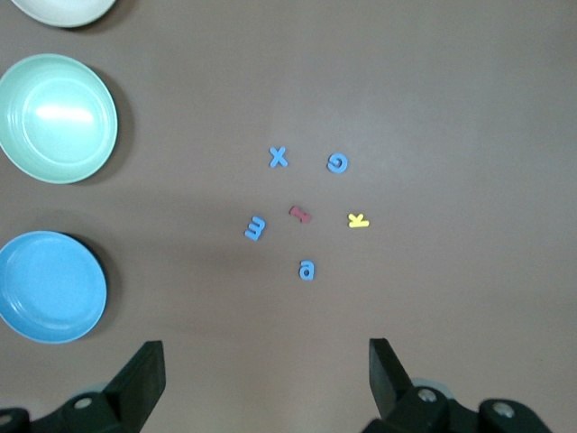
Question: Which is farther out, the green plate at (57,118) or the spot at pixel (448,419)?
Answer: It would be the green plate at (57,118).

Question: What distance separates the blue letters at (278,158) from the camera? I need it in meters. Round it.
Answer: About 0.58 m.

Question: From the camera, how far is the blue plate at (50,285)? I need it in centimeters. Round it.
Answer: About 61 cm.

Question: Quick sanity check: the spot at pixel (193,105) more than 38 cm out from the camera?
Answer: yes

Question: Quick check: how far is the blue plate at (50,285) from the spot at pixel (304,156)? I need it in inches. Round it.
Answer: I get 20 in.

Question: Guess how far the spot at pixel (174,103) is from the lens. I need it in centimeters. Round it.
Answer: Maybe 57 cm.

